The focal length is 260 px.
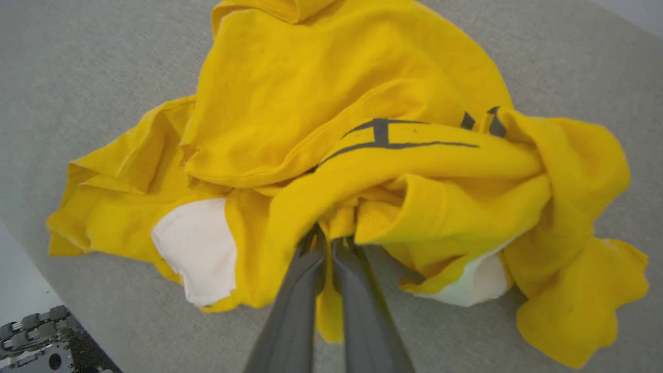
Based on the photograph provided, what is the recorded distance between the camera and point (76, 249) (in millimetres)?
178

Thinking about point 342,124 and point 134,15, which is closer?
point 342,124

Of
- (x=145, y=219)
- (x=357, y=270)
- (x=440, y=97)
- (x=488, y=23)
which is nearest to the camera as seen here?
(x=357, y=270)

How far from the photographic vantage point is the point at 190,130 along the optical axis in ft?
0.451

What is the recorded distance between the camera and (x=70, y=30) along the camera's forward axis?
207 mm

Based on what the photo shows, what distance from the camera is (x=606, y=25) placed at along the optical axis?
0.194m

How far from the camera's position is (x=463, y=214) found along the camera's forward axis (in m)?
0.083

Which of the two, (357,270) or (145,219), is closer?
(357,270)

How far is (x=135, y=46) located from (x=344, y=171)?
215 millimetres

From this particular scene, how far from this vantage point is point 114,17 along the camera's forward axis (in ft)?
0.670

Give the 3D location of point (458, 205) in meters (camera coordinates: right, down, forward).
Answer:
(0.042, 0.007, 0.083)

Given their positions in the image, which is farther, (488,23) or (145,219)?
(488,23)

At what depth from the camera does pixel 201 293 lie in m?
0.140

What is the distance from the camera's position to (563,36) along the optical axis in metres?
0.189

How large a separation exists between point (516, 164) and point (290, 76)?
0.111m

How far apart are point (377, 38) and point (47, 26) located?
0.298 m

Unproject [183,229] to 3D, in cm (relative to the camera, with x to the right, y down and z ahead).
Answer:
(-8.3, 2.5, 14.4)

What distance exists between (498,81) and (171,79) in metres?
0.217

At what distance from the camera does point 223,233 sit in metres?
0.139

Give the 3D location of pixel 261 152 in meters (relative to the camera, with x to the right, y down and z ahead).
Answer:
(-0.035, -0.017, 0.133)

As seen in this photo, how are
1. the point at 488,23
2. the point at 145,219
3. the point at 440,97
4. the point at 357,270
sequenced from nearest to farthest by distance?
the point at 357,270 < the point at 440,97 < the point at 145,219 < the point at 488,23

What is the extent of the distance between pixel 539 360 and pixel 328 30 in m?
0.214
